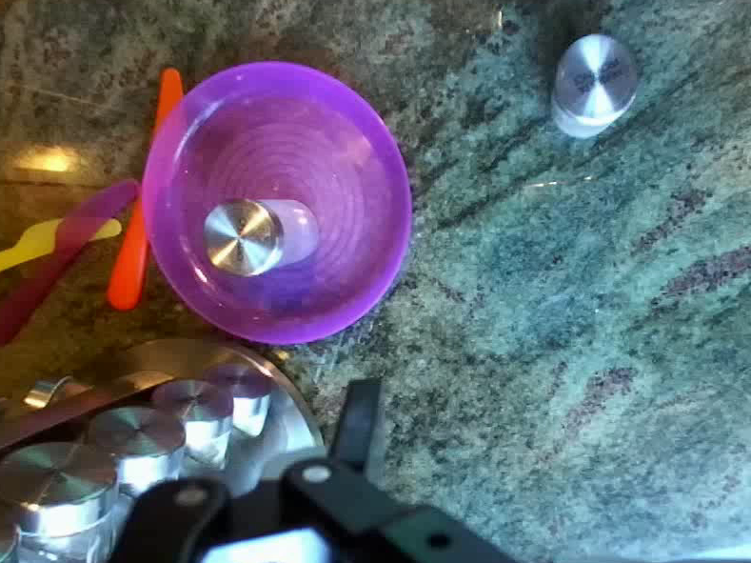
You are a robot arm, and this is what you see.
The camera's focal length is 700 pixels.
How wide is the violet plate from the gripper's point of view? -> 185 millimetres wide.
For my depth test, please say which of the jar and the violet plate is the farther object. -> Probably the violet plate.
